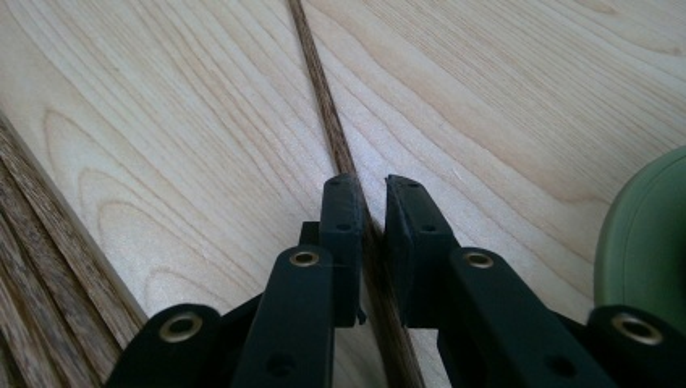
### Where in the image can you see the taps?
This photo doesn't show any taps.

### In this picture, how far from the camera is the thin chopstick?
13.7 cm or so.

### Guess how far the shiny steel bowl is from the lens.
There isn't a shiny steel bowl in this view.

